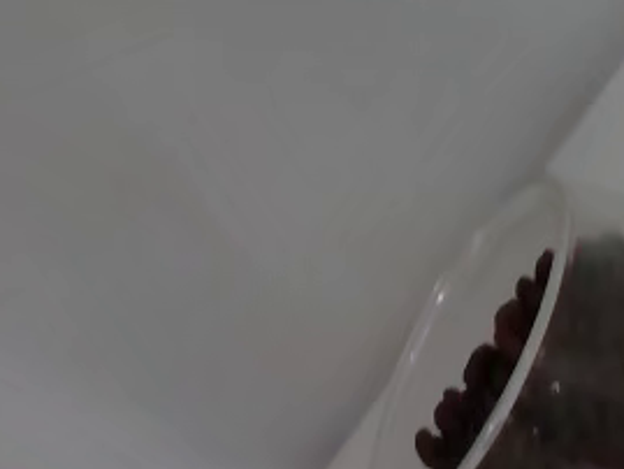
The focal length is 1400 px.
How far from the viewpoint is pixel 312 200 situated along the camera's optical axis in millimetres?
611

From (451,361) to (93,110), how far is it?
0.315 meters

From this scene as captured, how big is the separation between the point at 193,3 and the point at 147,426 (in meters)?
0.227

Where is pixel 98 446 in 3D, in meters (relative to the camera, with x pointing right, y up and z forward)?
(-0.106, -0.106, 0.702)

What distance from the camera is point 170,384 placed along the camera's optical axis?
0.675 metres

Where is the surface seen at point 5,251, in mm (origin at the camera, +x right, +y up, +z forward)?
(-140, -8, 645)

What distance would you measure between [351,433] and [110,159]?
0.589 feet

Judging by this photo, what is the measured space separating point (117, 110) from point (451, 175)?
0.145 m

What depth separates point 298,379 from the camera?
2.180 ft

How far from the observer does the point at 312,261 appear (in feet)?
2.057

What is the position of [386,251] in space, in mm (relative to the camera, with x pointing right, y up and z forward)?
(33, -8, 620)

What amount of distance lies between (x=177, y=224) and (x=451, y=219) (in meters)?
0.122

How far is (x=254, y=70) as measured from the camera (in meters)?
0.580

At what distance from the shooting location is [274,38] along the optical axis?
571mm

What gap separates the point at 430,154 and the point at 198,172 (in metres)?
0.101

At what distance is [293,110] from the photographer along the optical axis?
1.929 feet

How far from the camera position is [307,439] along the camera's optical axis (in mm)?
683

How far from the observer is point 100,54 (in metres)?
0.585
